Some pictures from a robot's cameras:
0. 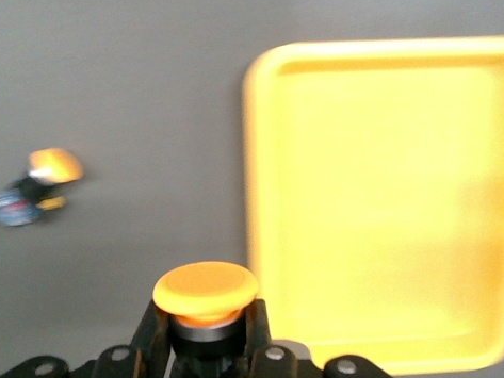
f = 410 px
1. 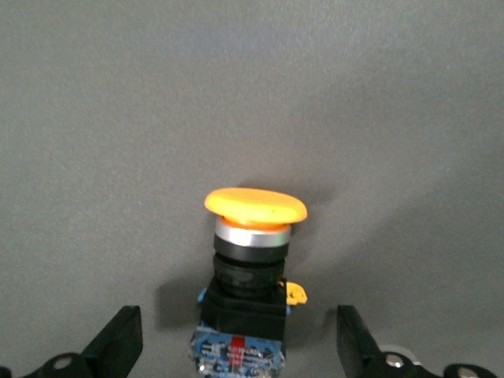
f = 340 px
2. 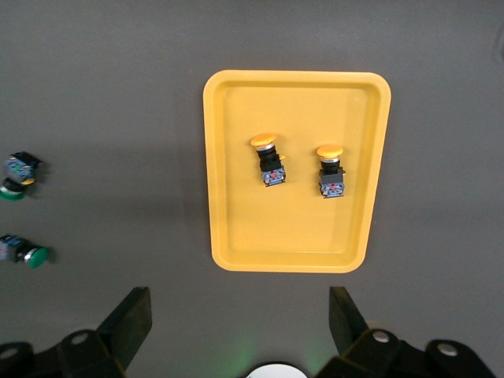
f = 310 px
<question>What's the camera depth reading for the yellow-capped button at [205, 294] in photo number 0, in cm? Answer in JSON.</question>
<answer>{"estimate_cm": 14.3}</answer>
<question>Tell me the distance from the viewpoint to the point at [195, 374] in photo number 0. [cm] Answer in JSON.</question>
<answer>{"estimate_cm": 15.2}</answer>
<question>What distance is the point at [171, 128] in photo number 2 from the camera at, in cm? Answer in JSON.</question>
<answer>{"estimate_cm": 48.1}</answer>
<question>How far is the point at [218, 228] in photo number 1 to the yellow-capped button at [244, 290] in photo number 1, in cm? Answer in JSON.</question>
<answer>{"estimate_cm": 2.7}</answer>
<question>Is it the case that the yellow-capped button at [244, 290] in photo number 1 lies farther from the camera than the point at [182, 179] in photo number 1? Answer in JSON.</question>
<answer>{"estimate": false}</answer>
